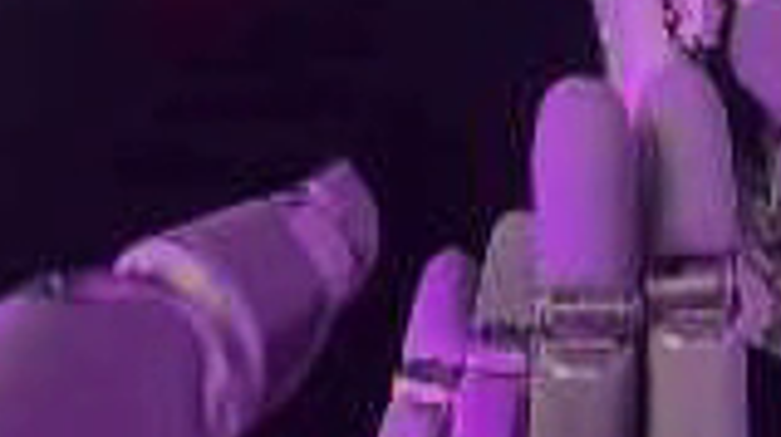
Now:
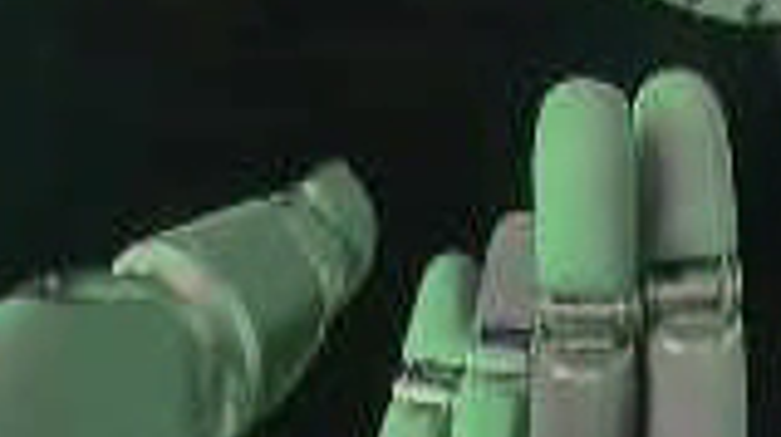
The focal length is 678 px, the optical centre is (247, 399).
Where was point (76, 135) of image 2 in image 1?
[106, 146]
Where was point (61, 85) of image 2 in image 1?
[93, 96]
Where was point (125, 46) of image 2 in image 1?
[157, 60]
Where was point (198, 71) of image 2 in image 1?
[230, 88]
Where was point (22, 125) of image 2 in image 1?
[52, 134]
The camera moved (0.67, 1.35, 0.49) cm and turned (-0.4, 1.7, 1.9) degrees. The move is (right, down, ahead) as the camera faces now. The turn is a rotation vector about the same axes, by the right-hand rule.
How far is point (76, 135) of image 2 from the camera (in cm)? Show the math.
In image 1: (106, 146)
Lens distortion: too large to triangulate
Estimated depth ~ 103.8 cm
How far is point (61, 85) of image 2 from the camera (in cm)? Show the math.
In image 1: (93, 96)
Lens distortion: too large to triangulate
Estimated depth ~ 108.7 cm
